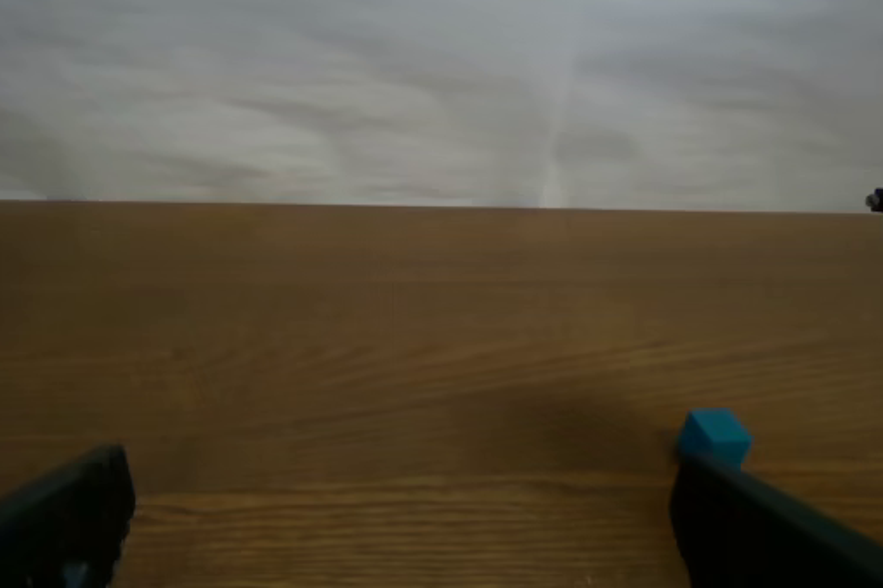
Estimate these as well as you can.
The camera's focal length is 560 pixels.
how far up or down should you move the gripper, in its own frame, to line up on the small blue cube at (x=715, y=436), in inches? 5.9 in down.
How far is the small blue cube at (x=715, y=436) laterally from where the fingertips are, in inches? 6.8 in to the right.
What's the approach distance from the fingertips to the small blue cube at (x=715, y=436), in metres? 0.186 m.
